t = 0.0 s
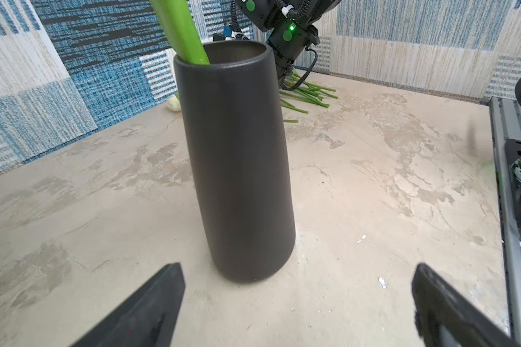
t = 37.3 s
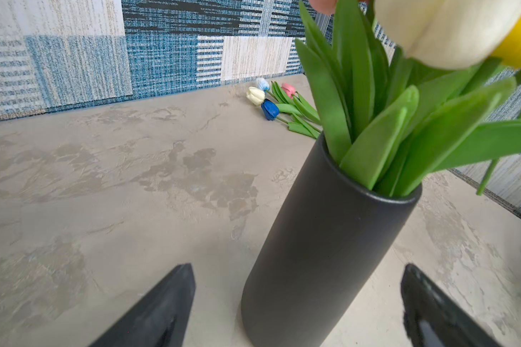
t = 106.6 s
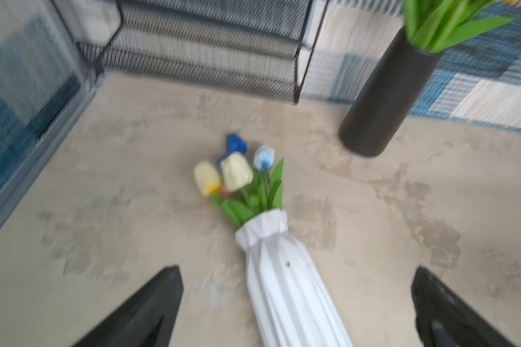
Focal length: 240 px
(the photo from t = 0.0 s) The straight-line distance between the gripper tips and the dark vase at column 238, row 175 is 10.5 centimetres.
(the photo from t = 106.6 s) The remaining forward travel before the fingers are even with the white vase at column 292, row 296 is 9.1 centimetres.
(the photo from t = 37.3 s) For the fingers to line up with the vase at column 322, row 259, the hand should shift 1.8 centimetres to the right.
